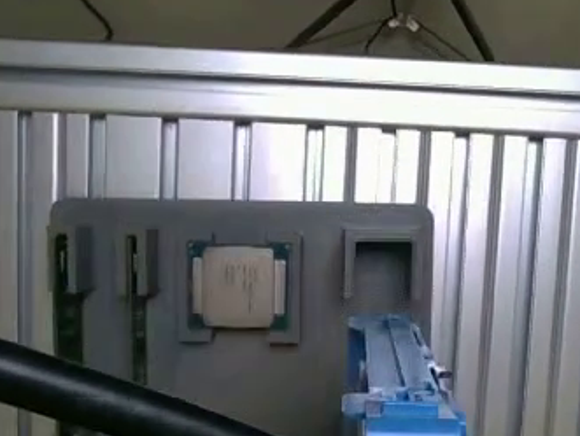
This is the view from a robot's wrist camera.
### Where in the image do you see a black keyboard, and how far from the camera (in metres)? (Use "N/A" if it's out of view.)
N/A

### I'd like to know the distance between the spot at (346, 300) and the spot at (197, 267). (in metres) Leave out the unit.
0.080

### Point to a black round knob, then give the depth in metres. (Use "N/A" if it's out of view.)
N/A

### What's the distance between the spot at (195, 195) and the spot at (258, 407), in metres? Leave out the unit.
0.121

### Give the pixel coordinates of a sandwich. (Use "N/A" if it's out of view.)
N/A

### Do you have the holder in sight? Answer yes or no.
yes

